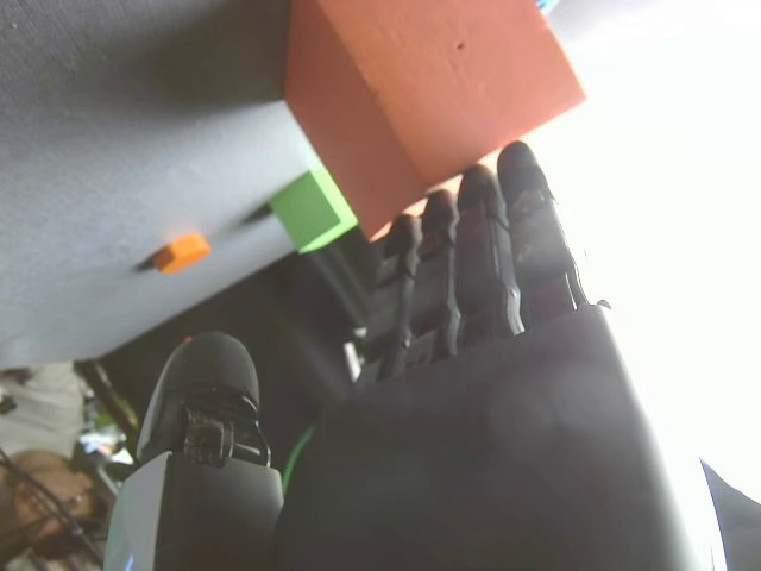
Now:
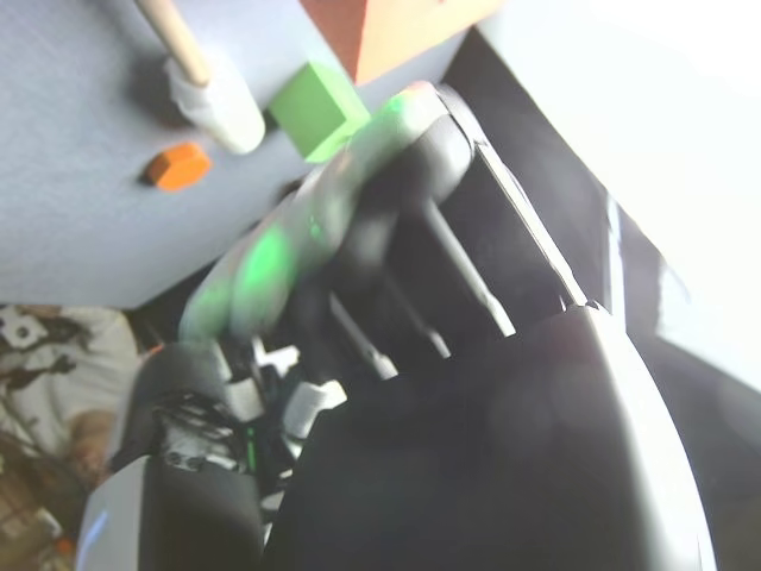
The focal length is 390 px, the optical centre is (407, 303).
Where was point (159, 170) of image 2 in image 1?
[165, 260]
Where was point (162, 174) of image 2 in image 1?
[167, 263]
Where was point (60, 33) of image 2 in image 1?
[113, 185]
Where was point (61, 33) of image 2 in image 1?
[114, 184]
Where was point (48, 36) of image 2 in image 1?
[103, 187]
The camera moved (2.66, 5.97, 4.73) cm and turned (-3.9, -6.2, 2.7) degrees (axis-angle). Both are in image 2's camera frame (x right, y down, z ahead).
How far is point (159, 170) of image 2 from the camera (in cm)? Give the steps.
Same point in image 1: (165, 260)
Lens distortion: small
Corrected for the turn = (165, 260) rotated by (3.9, 6.2, -2.7) degrees = (216, 246)
Shift in y = 246 - 170 = 76 px
Pixels from centre = 246 - 303 = -57 px
Depth = (focal length × move down - pixels from centre × move ahead) / shift = (390 × 5.97 - (-57) × 4.73) / 76 = (2328.3 - (-269.61)) / 76 = 2597.91 / 76 = 34.2 cm
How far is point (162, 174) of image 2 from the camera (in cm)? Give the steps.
Same point in image 1: (167, 263)
Lens distortion: small
Corrected for the turn = (167, 263) rotated by (3.9, 6.2, -2.7) degrees = (218, 249)
Shift in y = 249 - 174 = 75 px
Pixels from centre = 249 - 303 = -54 px
Depth = (focal length × move down - pixels from centre × move ahead) / shift = (390 × 5.97 - (-54) × 4.73) / 75 = (2328.3 - (-255.42)) / 75 = 2583.72 / 75 = 34.4 cm
